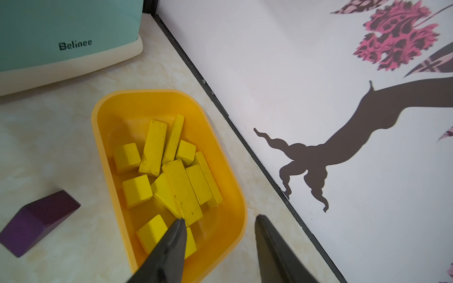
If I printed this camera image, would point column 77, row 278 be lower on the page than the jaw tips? yes
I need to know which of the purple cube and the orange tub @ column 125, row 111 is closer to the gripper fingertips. purple cube
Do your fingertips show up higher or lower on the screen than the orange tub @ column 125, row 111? lower
